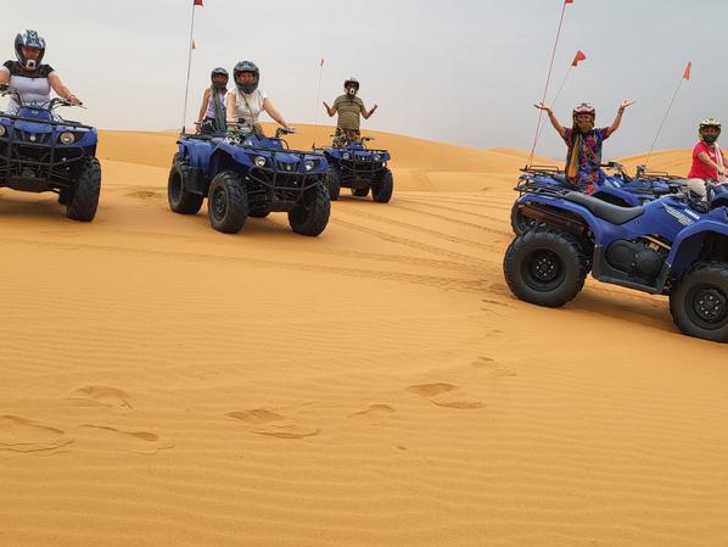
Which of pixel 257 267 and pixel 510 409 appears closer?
pixel 510 409

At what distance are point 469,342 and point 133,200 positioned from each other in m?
8.96

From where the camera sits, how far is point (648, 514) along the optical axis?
3300 millimetres

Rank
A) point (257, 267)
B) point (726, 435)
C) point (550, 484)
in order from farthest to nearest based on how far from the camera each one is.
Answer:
point (257, 267)
point (726, 435)
point (550, 484)

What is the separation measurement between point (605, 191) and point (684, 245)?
361cm

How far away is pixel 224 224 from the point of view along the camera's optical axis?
991cm

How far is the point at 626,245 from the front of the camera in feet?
23.2

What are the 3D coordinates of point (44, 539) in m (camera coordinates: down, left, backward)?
(0.89, 1.07, -2.70)

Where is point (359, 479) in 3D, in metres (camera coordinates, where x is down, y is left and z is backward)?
(0.87, 0.02, -3.34)

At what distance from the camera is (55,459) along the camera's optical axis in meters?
3.22

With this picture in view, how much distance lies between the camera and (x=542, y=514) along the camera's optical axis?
10.5 ft

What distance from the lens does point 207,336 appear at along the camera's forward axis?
5154mm

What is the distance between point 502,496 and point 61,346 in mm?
2743

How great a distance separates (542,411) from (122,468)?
2313 millimetres

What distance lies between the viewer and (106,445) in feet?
11.1

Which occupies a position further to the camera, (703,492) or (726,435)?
(726,435)

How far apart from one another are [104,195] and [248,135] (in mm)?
4538

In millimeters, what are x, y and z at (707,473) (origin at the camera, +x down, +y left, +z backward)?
(978, -1685, -3797)

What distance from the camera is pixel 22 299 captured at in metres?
5.70

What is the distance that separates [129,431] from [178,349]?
131 centimetres

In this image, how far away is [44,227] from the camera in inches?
363

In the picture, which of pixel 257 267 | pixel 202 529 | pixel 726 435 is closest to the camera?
pixel 202 529

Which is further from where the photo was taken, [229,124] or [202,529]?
[229,124]
